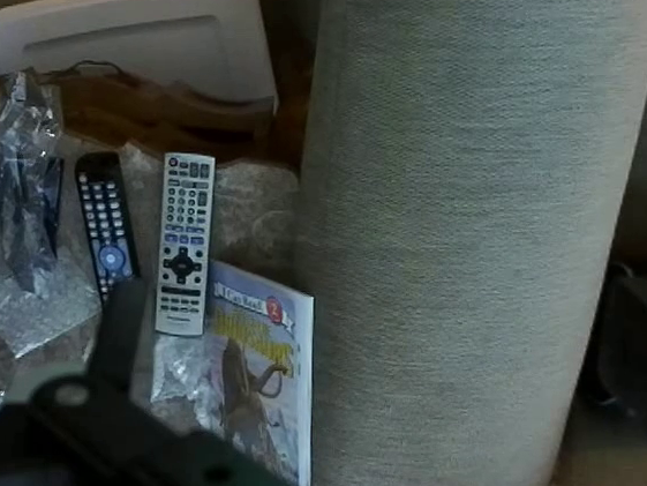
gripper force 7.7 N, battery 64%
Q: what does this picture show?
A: A wrist-cam view of remotes, a kids' book and clear plastic on a cluttered surface next to a large grey-green fabric piece.
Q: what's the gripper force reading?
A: The gripper force is 7.7 N.
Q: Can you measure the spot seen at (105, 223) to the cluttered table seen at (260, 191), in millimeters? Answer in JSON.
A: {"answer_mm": 157}
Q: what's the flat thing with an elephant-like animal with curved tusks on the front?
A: It's a kids' book, an I Can Read level 2 paperback.
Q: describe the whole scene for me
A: A cluttered surface on the left holds two remotes, a children's book and some crinkled clear plastic. A big grey-green fabric piece, maybe a sofa arm, fills much of the right side, and a white plastic item sits at the top left. Part of a dark gripper pokes in at the bottom left.
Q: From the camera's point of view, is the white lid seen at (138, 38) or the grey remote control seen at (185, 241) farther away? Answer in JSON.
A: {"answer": "white lid"}
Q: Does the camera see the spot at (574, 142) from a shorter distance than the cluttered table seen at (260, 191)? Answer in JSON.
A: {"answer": true}
